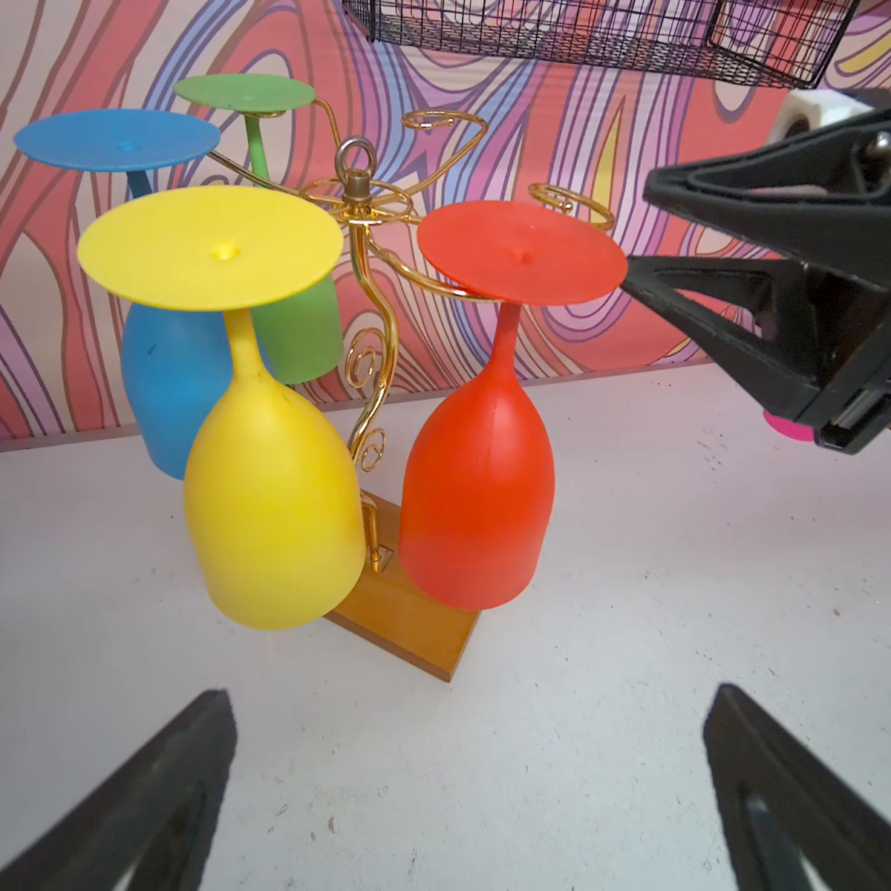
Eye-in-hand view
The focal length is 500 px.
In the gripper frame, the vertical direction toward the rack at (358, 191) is up.
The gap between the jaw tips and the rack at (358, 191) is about 230 mm.
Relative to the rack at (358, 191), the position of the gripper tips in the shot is lower.
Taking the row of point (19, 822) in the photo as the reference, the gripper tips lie above it.
